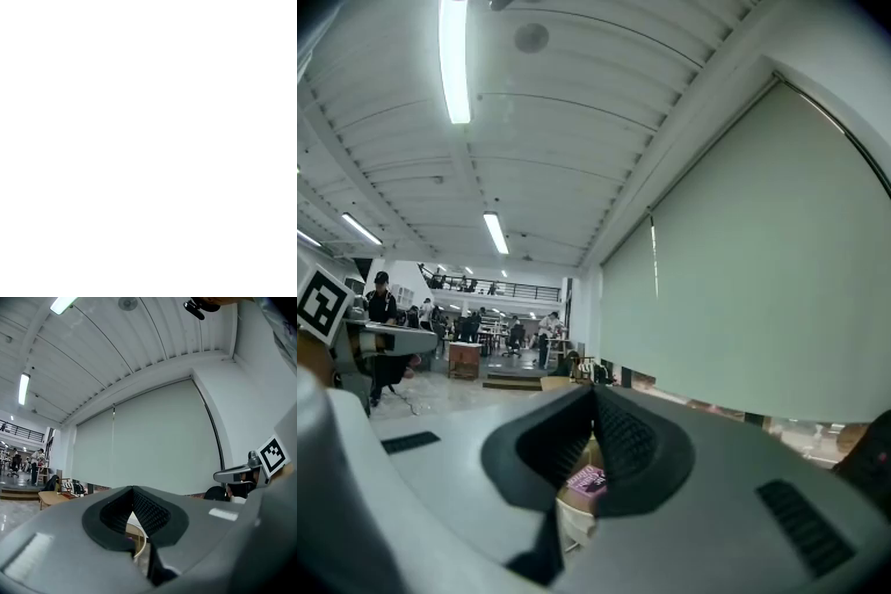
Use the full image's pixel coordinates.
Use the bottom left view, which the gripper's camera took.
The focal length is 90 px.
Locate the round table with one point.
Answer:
(139, 541)

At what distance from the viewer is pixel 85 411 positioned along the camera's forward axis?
1962 millimetres

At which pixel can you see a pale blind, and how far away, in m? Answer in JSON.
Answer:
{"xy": [152, 442], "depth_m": 1.398}

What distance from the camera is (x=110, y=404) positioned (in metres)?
1.88

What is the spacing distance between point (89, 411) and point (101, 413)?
1.351ft

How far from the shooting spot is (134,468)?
1.40 m

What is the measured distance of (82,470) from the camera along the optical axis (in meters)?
1.83

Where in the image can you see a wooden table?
(56,497)

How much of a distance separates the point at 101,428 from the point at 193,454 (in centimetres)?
197.6

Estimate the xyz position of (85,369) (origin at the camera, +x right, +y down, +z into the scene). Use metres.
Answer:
(-1.149, -1.509, 1.068)

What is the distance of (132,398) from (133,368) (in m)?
0.63

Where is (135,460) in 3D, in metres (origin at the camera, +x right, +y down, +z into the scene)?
(-0.212, 0.256, 1.420)

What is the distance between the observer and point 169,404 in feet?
4.74

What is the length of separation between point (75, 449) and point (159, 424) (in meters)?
2.57

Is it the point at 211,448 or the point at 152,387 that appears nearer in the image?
the point at 211,448

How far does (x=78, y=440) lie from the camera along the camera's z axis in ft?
7.12

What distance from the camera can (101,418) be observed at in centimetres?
195.0

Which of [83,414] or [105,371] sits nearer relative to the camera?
[105,371]

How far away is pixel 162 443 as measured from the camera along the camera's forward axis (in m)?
1.34

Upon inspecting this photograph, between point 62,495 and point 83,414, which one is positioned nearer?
point 62,495
